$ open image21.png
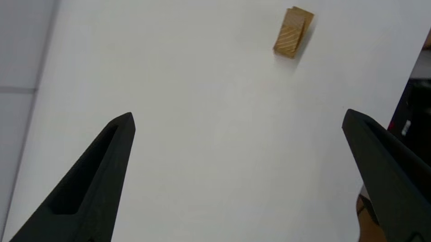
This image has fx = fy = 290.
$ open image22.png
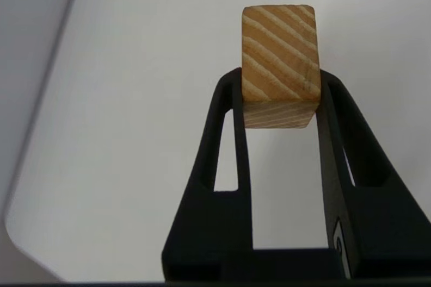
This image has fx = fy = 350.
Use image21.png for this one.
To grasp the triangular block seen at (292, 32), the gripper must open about 32 mm.
